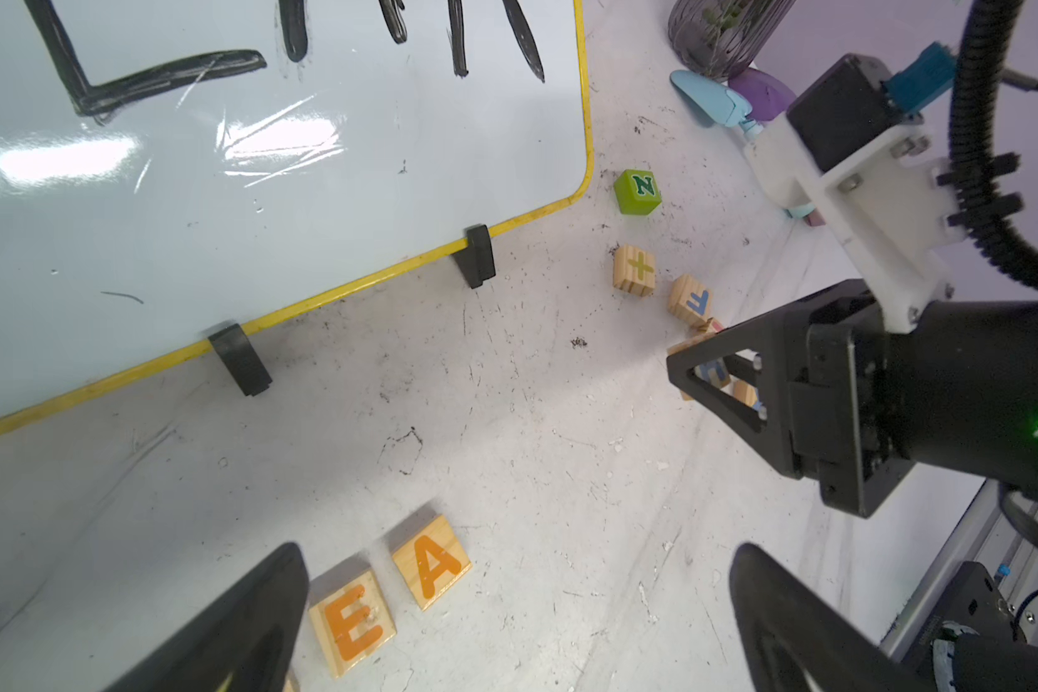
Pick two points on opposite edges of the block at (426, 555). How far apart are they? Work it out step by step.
Real size ≈ 2.9 cm
Opposite edges: (413, 538), (451, 585)
Apparent size = √((451 - 413)² + (585 - 538)²) = 60 px
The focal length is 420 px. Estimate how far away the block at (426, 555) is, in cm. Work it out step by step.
Depth = focal length × real size / apparent size = 420 × 2.9 / 60 = 20.3 cm
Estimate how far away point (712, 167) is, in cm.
43.3
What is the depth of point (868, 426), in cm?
14.9
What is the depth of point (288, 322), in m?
0.236
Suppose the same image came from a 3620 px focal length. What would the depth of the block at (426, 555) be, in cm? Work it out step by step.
Depth = focal length × real size / apparent size = 3620 × 2.9 / 60 = 175.0 cm
